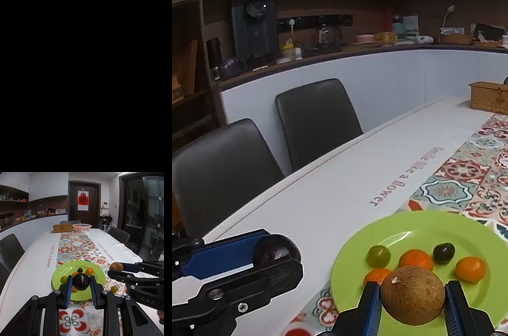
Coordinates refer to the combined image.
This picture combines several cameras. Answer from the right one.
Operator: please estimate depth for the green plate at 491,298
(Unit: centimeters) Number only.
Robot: 21.9
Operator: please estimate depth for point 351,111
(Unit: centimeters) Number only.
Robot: 127.4
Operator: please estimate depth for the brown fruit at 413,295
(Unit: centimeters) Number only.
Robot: 9.2
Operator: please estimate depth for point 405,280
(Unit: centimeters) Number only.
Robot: 9.7
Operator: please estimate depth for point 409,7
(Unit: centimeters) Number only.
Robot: 204.9
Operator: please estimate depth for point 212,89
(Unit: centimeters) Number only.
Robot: 97.2
